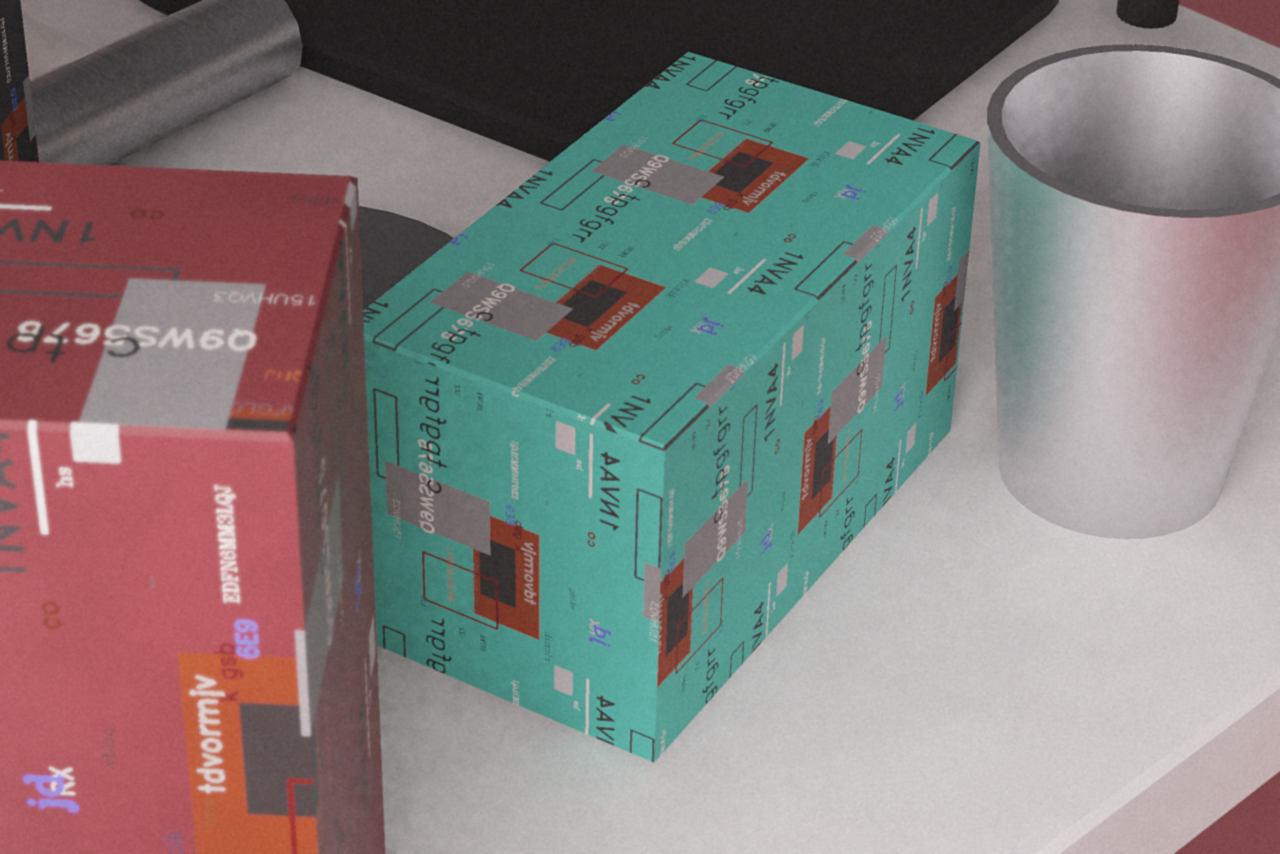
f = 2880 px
How much greater is the camera distance to the surface at x=970, y=86 than to the surface at x=1185, y=326? Report lengths in cm.
Answer:
19.5 centimetres
Given the surface at x=468, y=19 and the cup @ x=1130, y=287, return the one closer to the camera.
Answer:
the cup @ x=1130, y=287
Based on this photo, what's the distance between the surface at x=752, y=551 and the cup @ x=1130, y=287? Report lengths in cm.
Answer:
8.9 centimetres
please estimate depth for the box @ x=662, y=394
Report lengths in cm.
Answer:
51.0 centimetres
